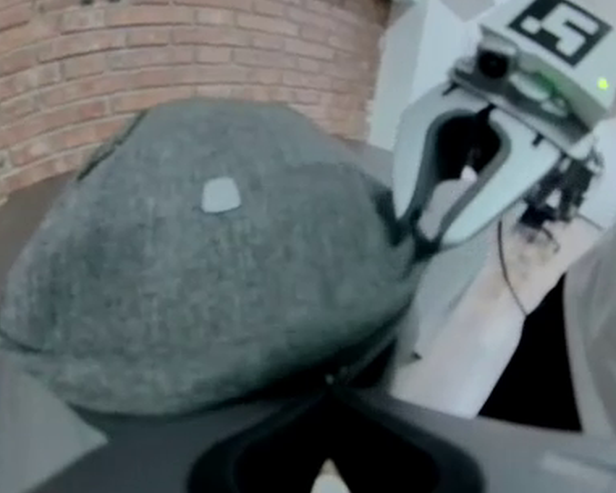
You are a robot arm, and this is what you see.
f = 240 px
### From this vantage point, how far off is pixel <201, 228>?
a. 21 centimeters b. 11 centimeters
b

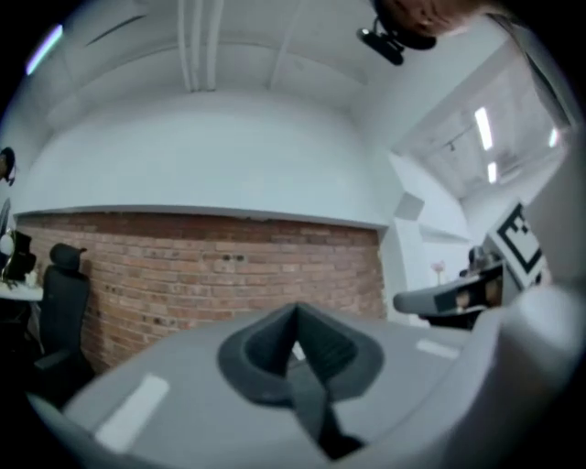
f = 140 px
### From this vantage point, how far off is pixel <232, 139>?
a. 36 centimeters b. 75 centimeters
b

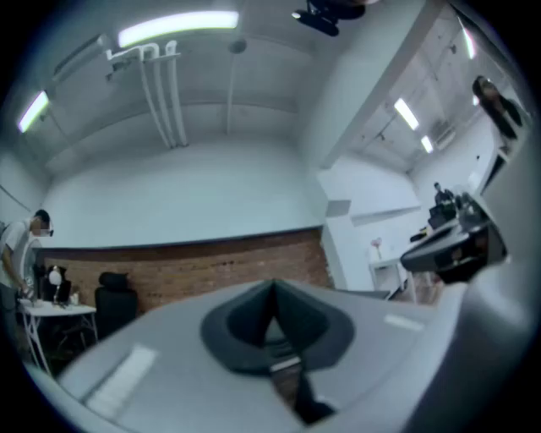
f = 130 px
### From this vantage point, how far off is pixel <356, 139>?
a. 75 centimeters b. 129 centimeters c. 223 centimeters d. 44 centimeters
c

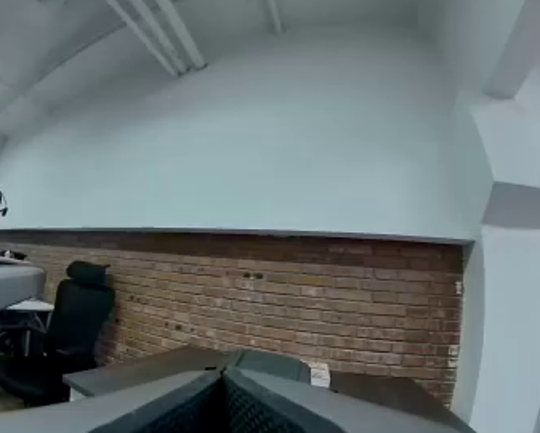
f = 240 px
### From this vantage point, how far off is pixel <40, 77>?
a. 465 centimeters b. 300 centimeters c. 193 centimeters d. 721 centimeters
c

